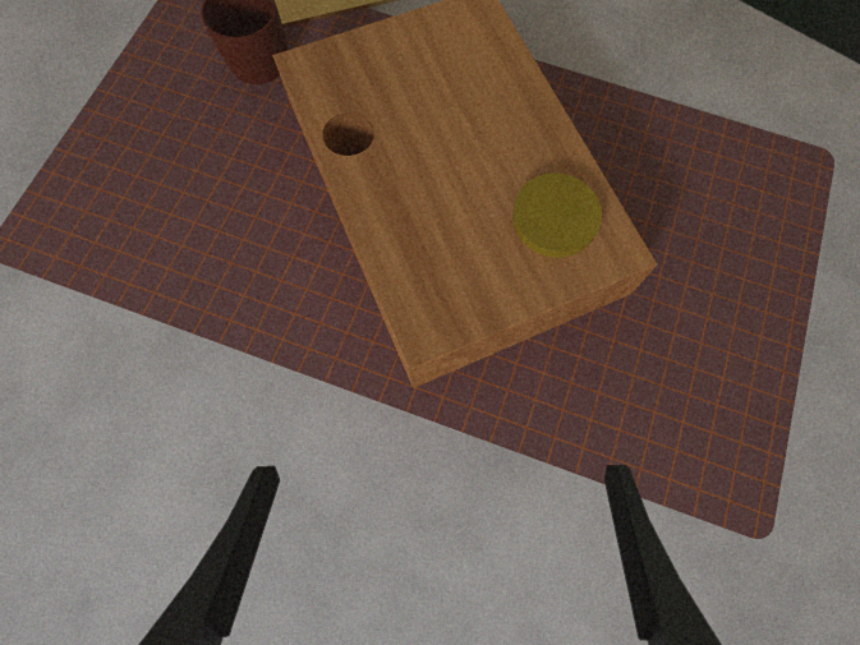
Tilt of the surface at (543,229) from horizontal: 0°
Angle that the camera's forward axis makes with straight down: 18°
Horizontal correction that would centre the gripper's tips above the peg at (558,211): 14cm
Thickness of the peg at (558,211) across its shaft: 4cm
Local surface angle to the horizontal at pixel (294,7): 0°
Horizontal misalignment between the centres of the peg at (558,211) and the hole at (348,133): 12cm
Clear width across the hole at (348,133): 3cm
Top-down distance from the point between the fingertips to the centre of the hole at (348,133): 18cm
